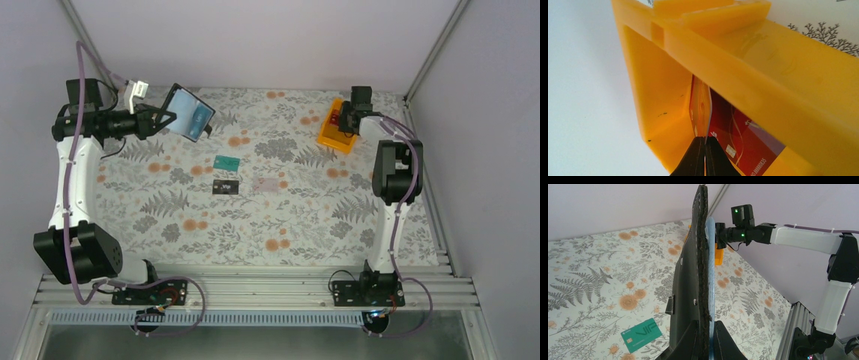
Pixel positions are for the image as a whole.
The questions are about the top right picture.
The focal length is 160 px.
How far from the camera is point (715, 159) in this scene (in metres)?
0.065

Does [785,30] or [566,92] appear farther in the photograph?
[566,92]

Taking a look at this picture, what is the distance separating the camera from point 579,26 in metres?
0.182

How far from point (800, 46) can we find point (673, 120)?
4.41 inches

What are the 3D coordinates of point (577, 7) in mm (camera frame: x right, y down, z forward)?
(-144, -93, 177)

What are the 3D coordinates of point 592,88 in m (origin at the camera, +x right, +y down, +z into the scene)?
(-0.147, -0.001, 0.205)

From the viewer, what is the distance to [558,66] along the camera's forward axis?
0.581 feet

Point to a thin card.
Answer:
(706, 110)

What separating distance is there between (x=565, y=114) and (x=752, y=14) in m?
0.234

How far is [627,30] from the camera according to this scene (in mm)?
69

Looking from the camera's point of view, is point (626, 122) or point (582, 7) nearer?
point (582, 7)

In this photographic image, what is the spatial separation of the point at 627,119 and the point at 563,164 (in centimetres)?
9.0

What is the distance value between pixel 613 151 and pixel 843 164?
283mm

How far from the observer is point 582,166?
0.217 metres

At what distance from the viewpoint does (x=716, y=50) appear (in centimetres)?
4.4

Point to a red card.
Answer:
(746, 143)

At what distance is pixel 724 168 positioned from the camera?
0.058m

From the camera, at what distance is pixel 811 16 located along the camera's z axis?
83 mm

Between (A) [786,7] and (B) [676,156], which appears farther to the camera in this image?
(B) [676,156]
